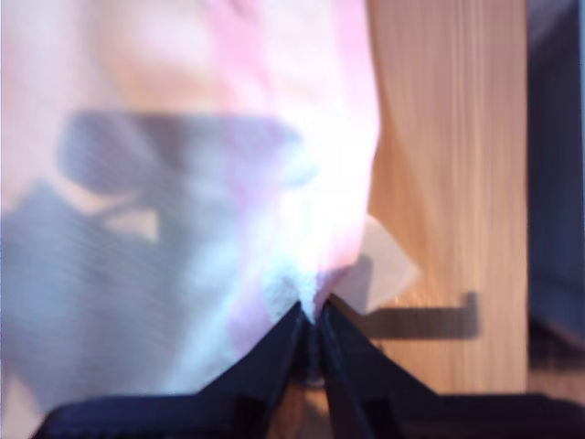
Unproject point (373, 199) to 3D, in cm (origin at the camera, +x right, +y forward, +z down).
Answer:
(3.1, 17.0, -1.0)

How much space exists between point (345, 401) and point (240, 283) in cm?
8.8

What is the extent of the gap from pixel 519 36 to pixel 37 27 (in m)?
0.19

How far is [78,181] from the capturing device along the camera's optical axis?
160 millimetres

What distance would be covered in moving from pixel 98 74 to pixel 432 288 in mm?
160

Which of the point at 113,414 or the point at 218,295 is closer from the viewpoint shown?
the point at 113,414

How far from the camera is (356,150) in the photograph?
0.556 ft

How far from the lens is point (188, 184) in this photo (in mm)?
170

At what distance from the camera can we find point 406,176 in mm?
169

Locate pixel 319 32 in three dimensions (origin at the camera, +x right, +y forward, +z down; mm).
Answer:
(8, 170, -78)

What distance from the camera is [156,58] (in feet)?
0.56

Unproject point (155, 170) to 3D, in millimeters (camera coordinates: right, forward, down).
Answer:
(-58, 169, -22)

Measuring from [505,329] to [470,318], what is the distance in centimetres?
1.5

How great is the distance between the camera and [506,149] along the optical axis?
0.17m

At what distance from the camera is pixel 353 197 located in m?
0.17

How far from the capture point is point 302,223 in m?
0.17

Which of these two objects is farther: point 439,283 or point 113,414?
point 439,283

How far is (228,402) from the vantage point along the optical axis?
2.25 inches

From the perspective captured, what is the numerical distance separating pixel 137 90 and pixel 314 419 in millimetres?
153

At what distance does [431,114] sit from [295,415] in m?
0.12
